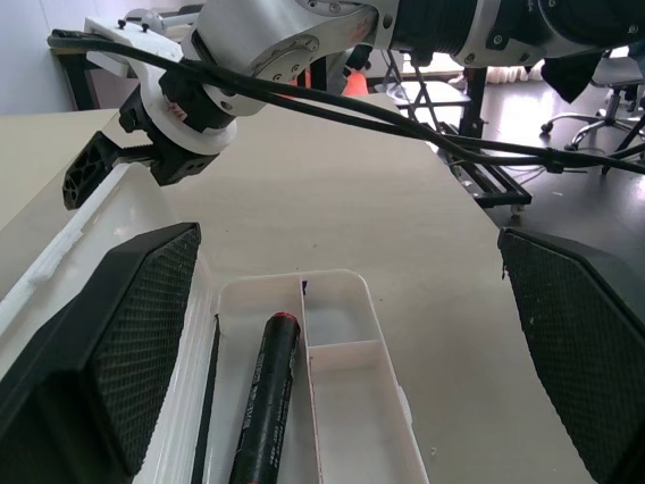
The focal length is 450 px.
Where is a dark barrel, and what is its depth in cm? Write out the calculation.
Location: (262, 405)
Endpoints: (249, 395), (290, 405)
Size in pixels = sqrt((290 - 249)**2 + (405 - 395)**2) = 42 px
Actual size ~ 1.8 cm
Distance = focal length * actual size / size in pixels = 450 * 1.8 / 42 = 19.3 cm
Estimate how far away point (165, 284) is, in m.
0.08
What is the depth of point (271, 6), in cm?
22.4
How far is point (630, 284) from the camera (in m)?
0.07
